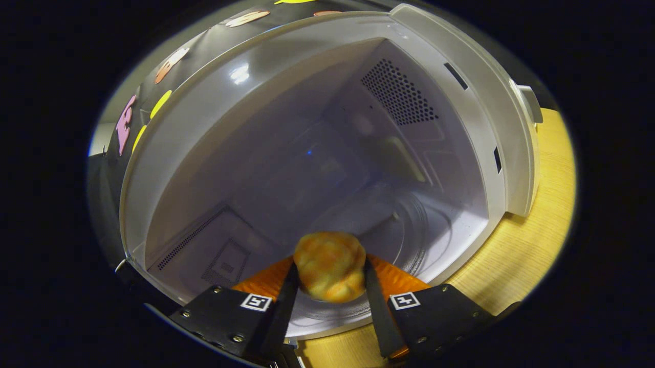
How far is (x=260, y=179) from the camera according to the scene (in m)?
0.280

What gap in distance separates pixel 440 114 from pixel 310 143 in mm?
222

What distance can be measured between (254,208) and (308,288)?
242 millimetres

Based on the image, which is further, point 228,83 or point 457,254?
point 228,83

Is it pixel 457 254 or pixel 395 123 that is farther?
pixel 395 123

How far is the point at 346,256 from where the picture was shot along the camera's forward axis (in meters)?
0.109

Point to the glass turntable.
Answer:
(409, 229)

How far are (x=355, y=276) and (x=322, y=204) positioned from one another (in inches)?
8.13

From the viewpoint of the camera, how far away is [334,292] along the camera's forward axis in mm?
97

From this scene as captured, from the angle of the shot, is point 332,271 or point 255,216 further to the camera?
point 255,216

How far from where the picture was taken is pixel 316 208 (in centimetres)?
30.6

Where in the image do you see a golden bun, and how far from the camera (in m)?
[330, 266], 0.105 m

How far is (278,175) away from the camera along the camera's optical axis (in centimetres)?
28.3

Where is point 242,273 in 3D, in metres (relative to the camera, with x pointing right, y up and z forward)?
(-0.144, -0.153, 0.210)

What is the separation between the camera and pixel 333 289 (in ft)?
0.322

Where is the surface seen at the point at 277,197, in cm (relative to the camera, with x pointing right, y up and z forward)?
(-10.1, -1.4, 29.6)

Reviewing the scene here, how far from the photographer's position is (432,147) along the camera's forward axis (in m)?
0.113

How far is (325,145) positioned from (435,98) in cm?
21.8

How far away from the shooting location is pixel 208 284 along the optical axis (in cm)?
14.0
